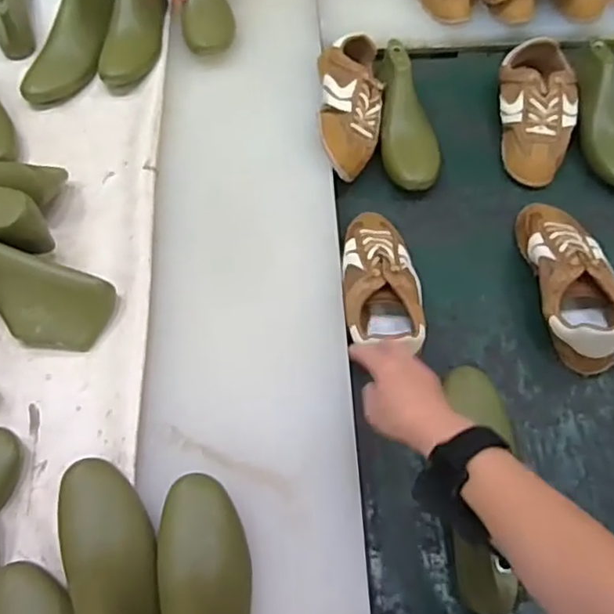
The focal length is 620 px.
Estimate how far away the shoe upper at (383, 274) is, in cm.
73.9
